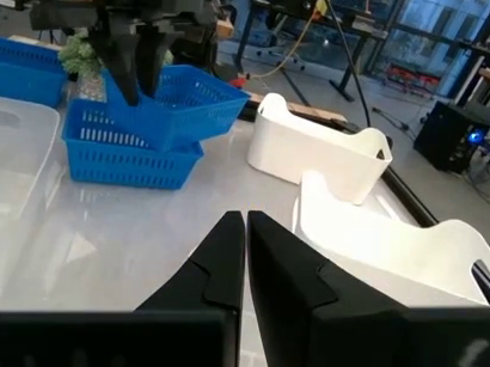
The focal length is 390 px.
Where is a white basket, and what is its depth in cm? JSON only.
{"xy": [296, 146], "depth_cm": 51.2}
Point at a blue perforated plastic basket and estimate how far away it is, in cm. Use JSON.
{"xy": [193, 109], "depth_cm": 39.1}
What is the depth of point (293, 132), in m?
0.501
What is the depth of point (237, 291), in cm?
6.4
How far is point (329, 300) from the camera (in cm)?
6.1
